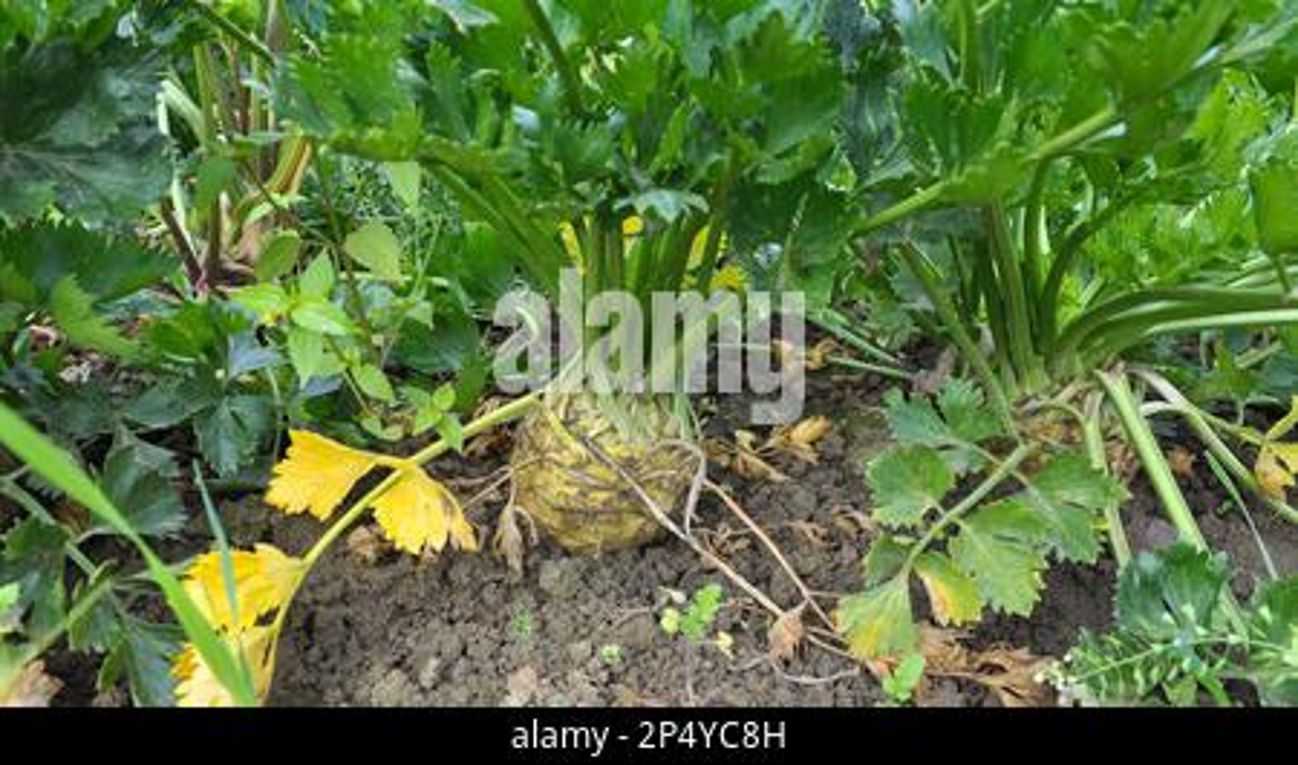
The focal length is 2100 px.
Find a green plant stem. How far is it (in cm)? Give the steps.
Pixel: (385, 486)
Opposite edges: (272, 622), (543, 391)
Span in pixels = sqrt((543 - 272)^2 + (622 - 391)^2) = 356 px
True span ≈ 19.2 cm
Distance from the camera = focal length * true span / span in pixels = 2100 * 19.2 / 356 = 113.3 cm
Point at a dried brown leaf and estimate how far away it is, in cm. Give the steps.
Pixel: (987, 668)
Opposite edges: (921, 642), (1054, 697)
Span in pixels = sqrt((1054 - 921)^2 + (697 - 642)^2) = 144 px
True span ≈ 7.3 cm
Distance from the camera = focal length * true span / span in pixels = 2100 * 7.3 / 144 = 106.5 cm
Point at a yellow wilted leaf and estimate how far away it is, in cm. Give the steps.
Pixel: (249, 584)
Opposite edges: (191, 596), (301, 573)
Span in pixels = sqrt((301 - 191)^2 + (596 - 573)^2) = 112 px
True span ≈ 5.5 cm
Distance from the camera = focal length * true span / span in pixels = 2100 * 5.5 / 112 = 103.1 cm
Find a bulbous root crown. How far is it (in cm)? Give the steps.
Pixel: (589, 477)
Opposite edges: (511, 466), (690, 483)
Span in pixels = sqrt((690 - 511)^2 + (483 - 466)^2) = 180 px
True span ≈ 9.4 cm
Distance from the camera = focal length * true span / span in pixels = 2100 * 9.4 / 180 = 109.7 cm
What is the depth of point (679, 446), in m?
1.11
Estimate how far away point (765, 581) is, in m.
1.12
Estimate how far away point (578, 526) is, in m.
1.11
